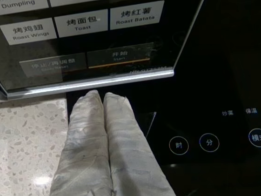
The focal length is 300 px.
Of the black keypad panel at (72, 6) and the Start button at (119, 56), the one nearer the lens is the black keypad panel.
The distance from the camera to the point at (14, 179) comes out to 7.5 inches.
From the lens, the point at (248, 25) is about 9.6 inches away.
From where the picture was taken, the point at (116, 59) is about 6.5 inches away.
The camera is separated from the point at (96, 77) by 7.0 inches.
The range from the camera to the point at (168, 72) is 7.4 inches.
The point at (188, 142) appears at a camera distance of 8.0 inches.
